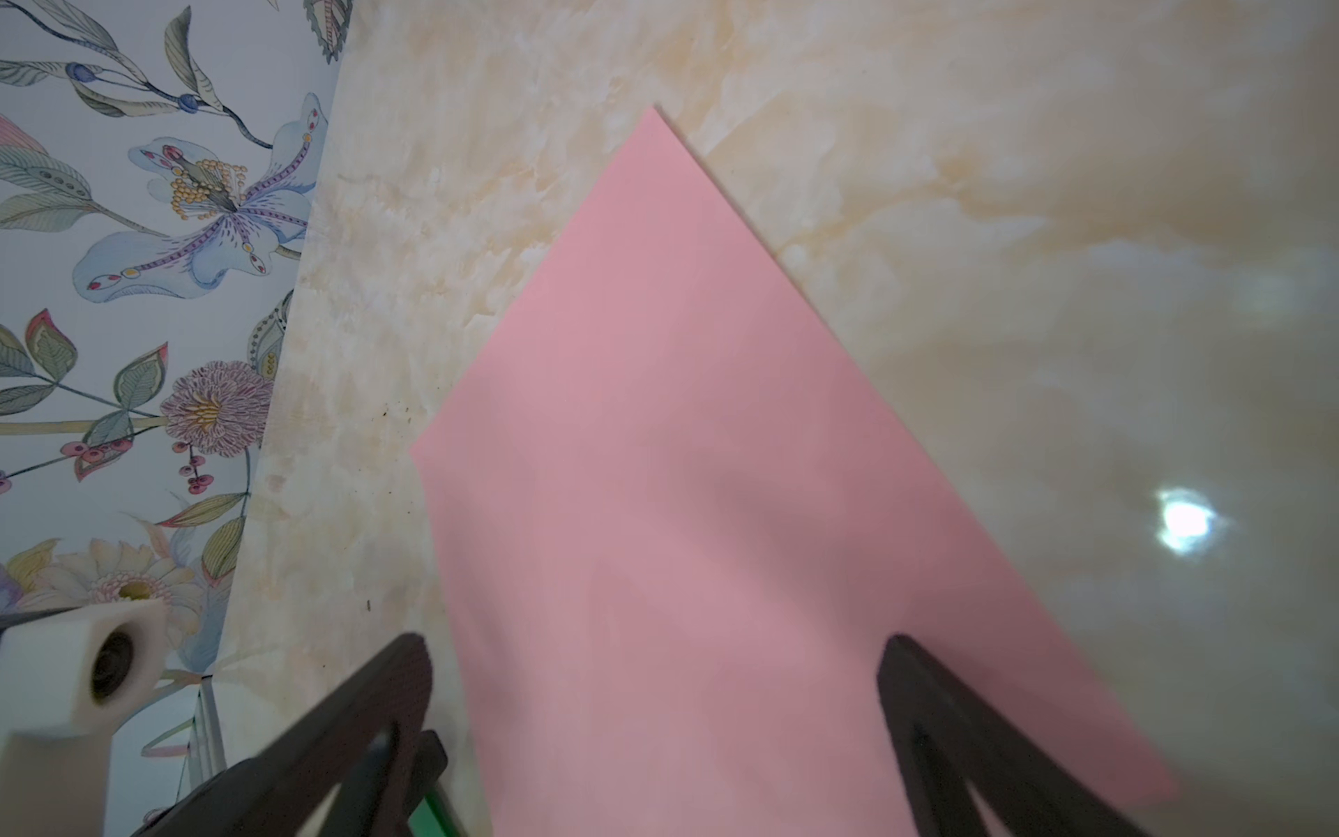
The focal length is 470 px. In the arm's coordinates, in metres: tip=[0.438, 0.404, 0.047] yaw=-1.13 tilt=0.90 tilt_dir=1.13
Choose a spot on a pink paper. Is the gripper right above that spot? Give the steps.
Pink paper: pixel (699, 521)
Going straight down, the gripper lands at: (731, 637)
Gap right in the picture ≈ -0.008 m
Gap up in the picture ≈ 0.027 m
Picture right, in the arm's axes = (cos(yaw), sin(yaw)) = (cos(-1.13), sin(-1.13)) = (0.427, -0.904)
Picture up, in the arm's axes = (-sin(yaw), cos(yaw)) = (0.904, 0.427)
Move = gap right × picture right + gap up × picture up = -0.008 × (0.427, -0.904) + 0.027 × (0.904, 0.427) = (0.021, 0.019) m
Target = tip + move = (0.438, 0.404) + (0.021, 0.019) = (0.459, 0.423) m
Distance to move = √(0.021² + 0.019²) = 0.028 m
Lined up (within 0.02 m)? 0.028 ≥ 0.02, so no
